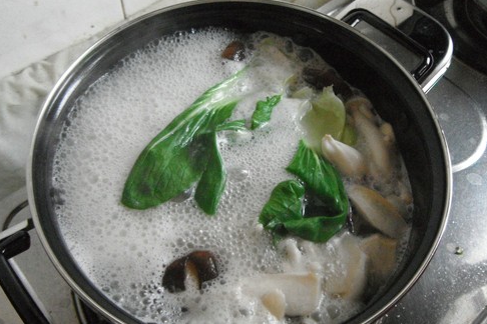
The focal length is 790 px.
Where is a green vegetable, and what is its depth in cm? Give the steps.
Pixel: (199, 139)
Endpoints: (137, 207), (282, 53)
Size in the image = sqrt((282 - 137)^2 + (207 - 53)^2) = 212 px
True size: about 14.0 cm
Depth = focal length * true size / size in the image = 790 * 14.0 / 212 = 52.2 cm
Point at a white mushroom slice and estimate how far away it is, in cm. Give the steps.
Pixel: (291, 290)
Endpoints: (246, 281), (320, 297)
Size in the image = sqrt((320 - 246)^2 + (297 - 281)^2) = 76 px
True size: about 4.6 cm
Depth = focal length * true size / size in the image = 790 * 4.6 / 76 = 47.8 cm
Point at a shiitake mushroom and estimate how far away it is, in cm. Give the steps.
Pixel: (190, 271)
Endpoints: (162, 283), (215, 259)
Size in the image = sqrt((215 - 162)^2 + (283 - 259)^2) = 58 px
True size: about 3.6 cm
Depth = focal length * true size / size in the image = 790 * 3.6 / 58 = 49.0 cm
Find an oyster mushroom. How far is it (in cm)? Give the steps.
Pixel: (374, 140)
Endpoints: (352, 99), (391, 173)
Size in the image = sqrt((391 - 352)^2 + (173 - 99)^2) = 84 px
True size: about 5.8 cm
Depth = focal length * true size / size in the image = 790 * 5.8 / 84 = 54.5 cm
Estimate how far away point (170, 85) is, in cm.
56.6
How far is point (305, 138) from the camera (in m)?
0.548
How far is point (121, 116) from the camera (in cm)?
54.4
